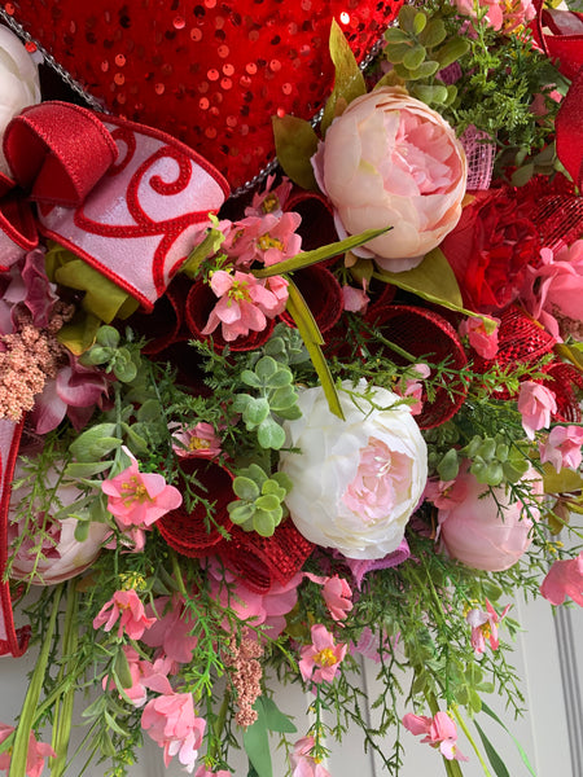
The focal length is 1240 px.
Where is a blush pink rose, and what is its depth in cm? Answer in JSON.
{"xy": [393, 175], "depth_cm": 65.2}
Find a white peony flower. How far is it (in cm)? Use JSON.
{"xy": [354, 472], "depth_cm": 64.3}
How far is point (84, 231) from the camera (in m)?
0.593
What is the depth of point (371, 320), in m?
0.708
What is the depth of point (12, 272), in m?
0.597
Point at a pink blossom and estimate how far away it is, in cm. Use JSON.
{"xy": [487, 522], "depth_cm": 74.2}
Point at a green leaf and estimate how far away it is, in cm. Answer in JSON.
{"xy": [314, 346], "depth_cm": 60.7}
